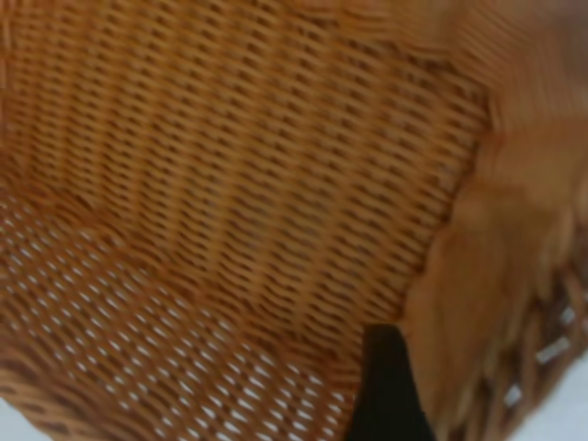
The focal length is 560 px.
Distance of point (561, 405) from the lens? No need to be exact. 0.21 m
